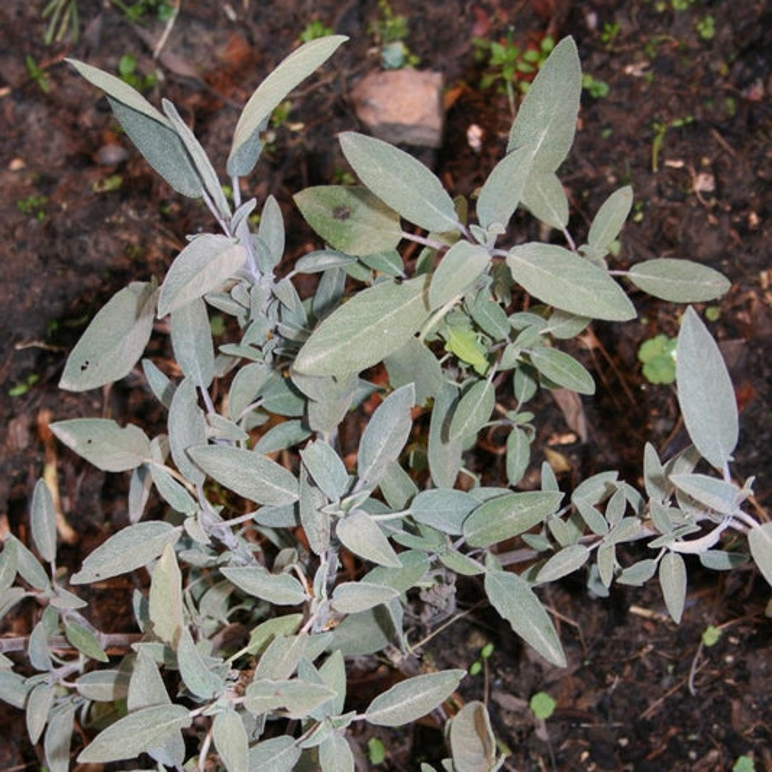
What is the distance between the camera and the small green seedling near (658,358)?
around 64.4 cm
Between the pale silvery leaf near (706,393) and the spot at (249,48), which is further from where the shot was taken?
the spot at (249,48)
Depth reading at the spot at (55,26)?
around 76.5 cm
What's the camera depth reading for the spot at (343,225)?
around 46.8 cm
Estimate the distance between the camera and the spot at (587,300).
around 42.9 cm
